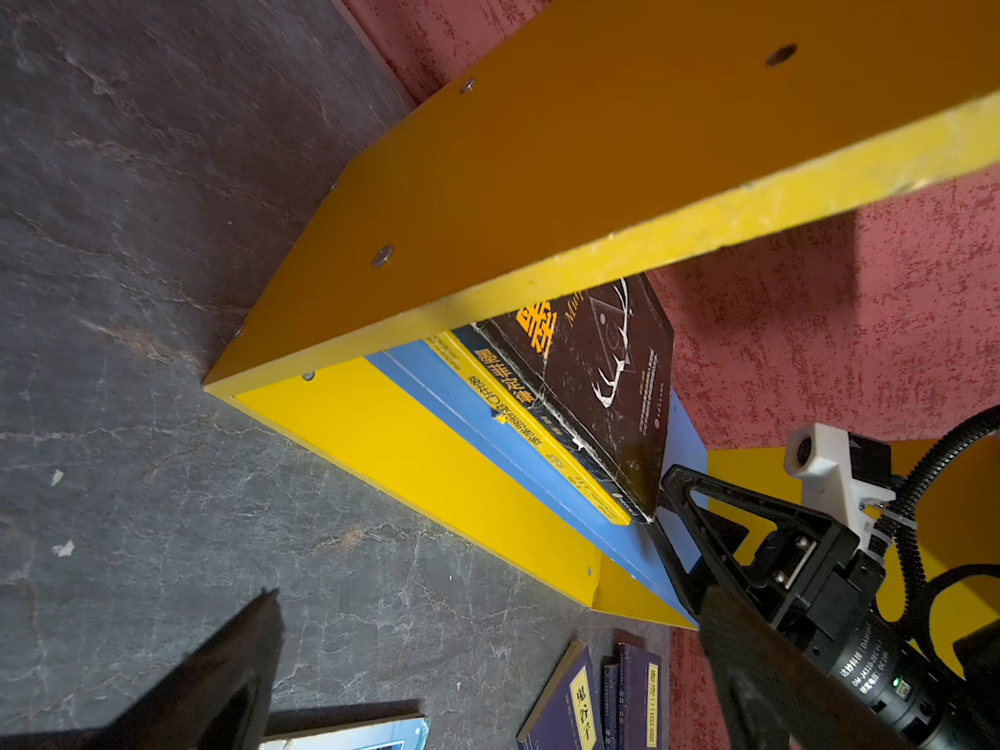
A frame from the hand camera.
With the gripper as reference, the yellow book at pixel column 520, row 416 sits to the right.
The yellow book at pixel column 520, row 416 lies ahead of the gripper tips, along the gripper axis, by 10.8 centimetres.
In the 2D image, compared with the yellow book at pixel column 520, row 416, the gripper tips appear lower.
